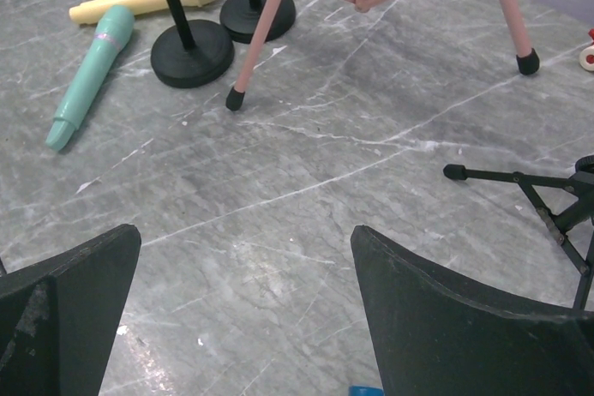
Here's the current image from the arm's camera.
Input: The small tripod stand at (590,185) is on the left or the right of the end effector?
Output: right
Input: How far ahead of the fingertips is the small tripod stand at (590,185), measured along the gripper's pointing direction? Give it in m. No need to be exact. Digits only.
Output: 0.09
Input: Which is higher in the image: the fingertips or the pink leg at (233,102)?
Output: the pink leg at (233,102)
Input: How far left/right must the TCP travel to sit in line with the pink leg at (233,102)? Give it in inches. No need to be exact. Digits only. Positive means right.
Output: -1
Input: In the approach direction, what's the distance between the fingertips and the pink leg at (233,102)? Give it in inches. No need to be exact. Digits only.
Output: 11
